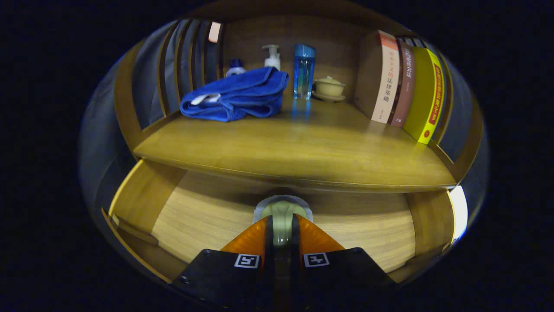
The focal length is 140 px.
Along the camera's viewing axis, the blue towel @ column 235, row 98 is 0.19 metres out.
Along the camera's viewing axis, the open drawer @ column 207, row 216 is 0.19 metres out.
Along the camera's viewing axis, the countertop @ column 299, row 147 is 0.15 metres out.
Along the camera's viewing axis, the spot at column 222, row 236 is 0.17 metres out.
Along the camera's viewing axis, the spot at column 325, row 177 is 0.11 metres out.
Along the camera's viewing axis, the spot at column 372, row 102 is 0.23 metres out.
